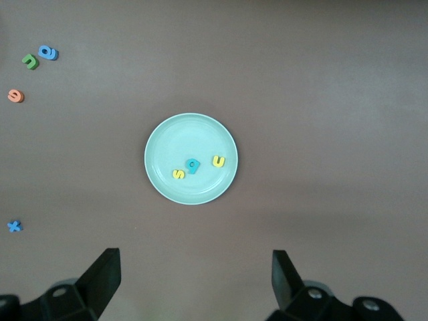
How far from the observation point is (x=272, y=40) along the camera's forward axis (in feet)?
1.749

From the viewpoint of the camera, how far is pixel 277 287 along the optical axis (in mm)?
136

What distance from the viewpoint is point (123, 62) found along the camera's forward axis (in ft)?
1.767

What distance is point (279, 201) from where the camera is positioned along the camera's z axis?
23.37 inches

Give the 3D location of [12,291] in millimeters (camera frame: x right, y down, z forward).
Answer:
(-498, 319, 628)

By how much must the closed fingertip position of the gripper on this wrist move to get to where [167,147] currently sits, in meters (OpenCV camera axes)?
(-0.095, -0.090, 0.400)

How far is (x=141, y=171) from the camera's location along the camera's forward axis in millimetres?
580

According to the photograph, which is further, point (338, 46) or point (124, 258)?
point (124, 258)

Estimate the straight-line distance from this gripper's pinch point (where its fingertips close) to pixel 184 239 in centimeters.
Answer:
46.6

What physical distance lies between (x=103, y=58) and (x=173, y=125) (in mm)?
200

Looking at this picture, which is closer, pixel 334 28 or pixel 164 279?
pixel 334 28

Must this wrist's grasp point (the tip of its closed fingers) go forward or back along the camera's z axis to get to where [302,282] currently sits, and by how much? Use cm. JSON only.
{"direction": "back", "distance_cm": 4.8}

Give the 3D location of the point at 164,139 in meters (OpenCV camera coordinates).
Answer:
(-0.111, -0.048, 0.558)

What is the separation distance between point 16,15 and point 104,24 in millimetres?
175

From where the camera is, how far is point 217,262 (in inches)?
24.38

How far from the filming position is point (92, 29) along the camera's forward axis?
0.527 meters

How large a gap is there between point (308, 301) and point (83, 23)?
24.52 inches

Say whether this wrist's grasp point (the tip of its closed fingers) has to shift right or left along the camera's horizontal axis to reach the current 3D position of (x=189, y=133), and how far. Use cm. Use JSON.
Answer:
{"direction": "left", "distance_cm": 4.7}

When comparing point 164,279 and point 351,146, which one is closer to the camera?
point 351,146

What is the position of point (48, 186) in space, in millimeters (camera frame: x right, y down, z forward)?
(-381, 56, 585)

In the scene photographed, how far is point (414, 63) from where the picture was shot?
0.543m

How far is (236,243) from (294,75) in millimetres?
399

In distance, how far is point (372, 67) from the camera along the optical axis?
0.544 m

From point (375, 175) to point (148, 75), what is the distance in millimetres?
550

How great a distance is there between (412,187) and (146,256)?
0.641 metres
